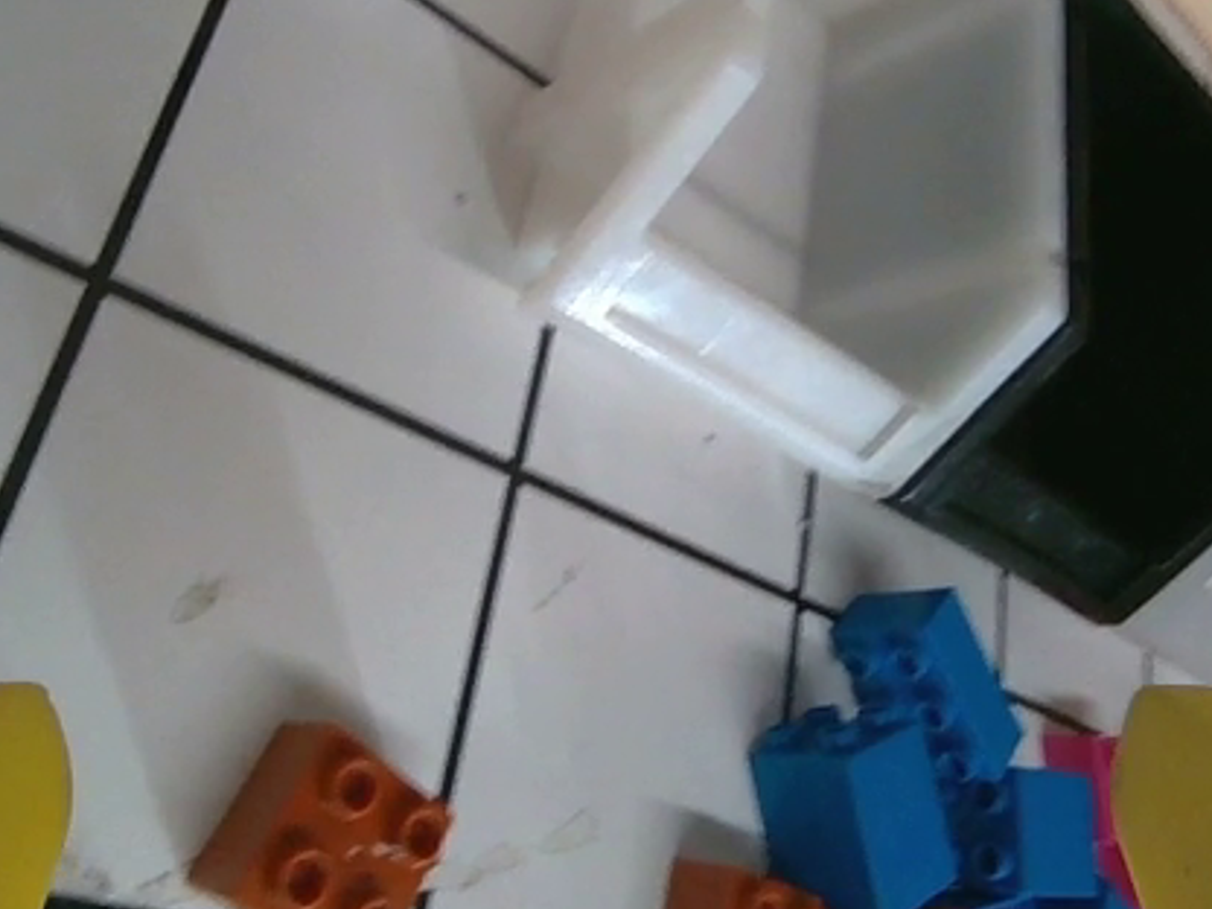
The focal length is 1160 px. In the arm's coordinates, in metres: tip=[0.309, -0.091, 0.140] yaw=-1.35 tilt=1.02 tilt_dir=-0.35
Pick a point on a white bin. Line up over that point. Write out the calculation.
White bin: pixel (808, 167)
Spot straight below the gripper: (48, 729)
Error right in the picture ≈ 0.202 m
Error up in the picture ≈ 0.166 m
Picture right, in the arm's axes = (cos(yaw), sin(yaw)) = (cos(-1.35), sin(-1.35)) = (0.219, -0.976)
Picture up, in the arm's axes = (-sin(yaw), cos(yaw)) = (0.976, 0.219)
Move = error right * picture right + error up * picture up = 0.202 * (0.219, -0.976) + 0.166 * (0.976, 0.219) = (0.206, -0.161) m
Target = tip + move = (0.309, -0.091) + (0.206, -0.161) = (0.515, -0.252) m
Distance to move = sqrt(0.206^2 + (-0.161)^2) = 0.261 m
Already lined up (within 0.02 m)? 0.261 >= 0.02, so no
